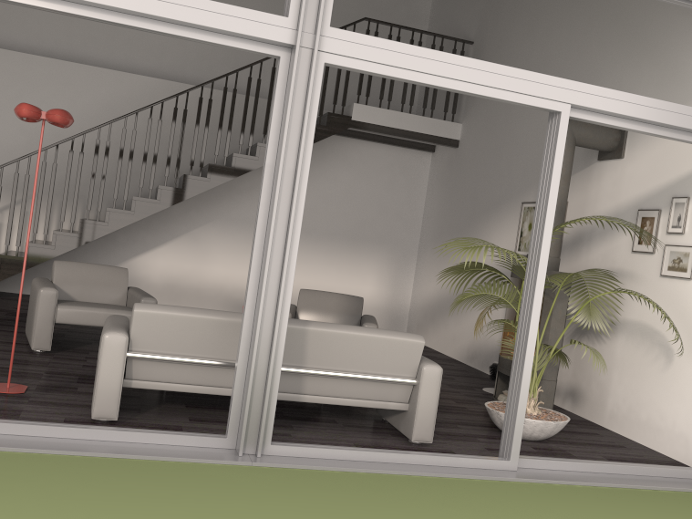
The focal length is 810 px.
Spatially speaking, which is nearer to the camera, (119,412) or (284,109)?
(284,109)

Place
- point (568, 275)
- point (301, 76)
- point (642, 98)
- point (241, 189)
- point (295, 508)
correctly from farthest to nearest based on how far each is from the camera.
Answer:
1. point (241, 189)
2. point (568, 275)
3. point (642, 98)
4. point (301, 76)
5. point (295, 508)

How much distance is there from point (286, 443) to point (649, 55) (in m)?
4.61

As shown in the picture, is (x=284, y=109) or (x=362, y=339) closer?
(x=284, y=109)

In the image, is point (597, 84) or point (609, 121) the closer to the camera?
point (609, 121)

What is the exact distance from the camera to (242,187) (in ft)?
36.1

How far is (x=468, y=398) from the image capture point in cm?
721

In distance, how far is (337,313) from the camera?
7923mm

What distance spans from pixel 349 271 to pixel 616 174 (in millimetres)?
5077

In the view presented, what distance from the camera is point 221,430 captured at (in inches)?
192

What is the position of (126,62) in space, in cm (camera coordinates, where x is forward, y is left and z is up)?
(1149, 309, 277)

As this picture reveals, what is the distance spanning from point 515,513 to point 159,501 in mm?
1744

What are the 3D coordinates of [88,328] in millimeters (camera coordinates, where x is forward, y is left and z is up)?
(8207, 2586, -698)

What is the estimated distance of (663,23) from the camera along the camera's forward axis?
21.8 feet

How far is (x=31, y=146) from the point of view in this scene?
33.8 ft

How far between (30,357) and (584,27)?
5.88 m

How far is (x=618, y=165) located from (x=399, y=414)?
3.19m

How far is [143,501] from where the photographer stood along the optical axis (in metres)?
3.49

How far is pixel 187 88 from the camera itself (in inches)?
423

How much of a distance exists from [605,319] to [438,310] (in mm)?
3846

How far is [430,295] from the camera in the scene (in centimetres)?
1095

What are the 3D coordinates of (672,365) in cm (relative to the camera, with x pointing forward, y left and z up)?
(598, -244, -79)

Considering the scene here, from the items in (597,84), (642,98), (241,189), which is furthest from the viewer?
(241,189)
